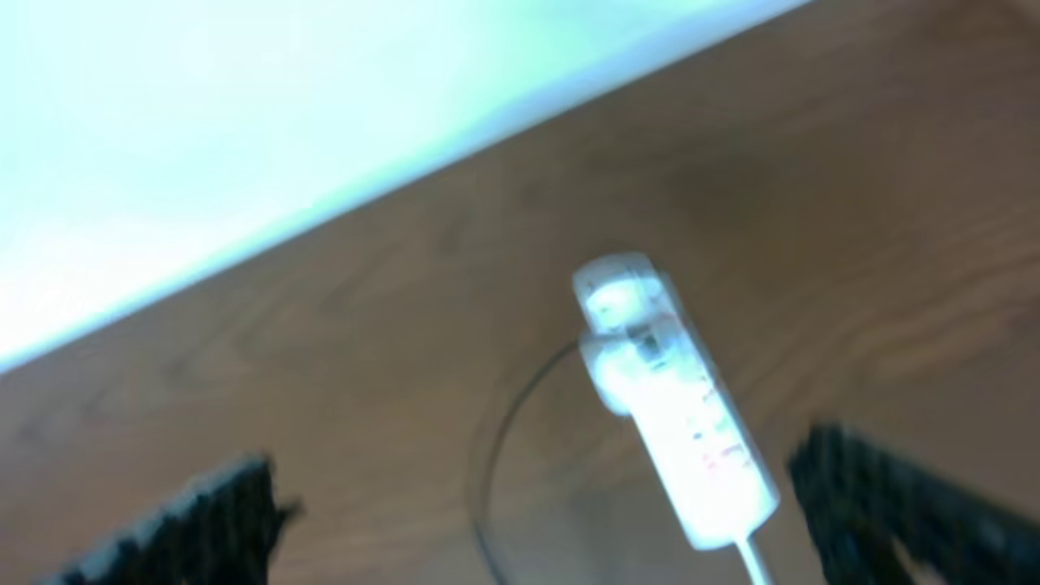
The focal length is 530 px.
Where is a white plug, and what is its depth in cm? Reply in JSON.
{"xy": [658, 384], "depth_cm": 37.9}
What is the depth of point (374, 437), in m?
0.480
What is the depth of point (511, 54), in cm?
47.8
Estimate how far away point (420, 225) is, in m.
0.551
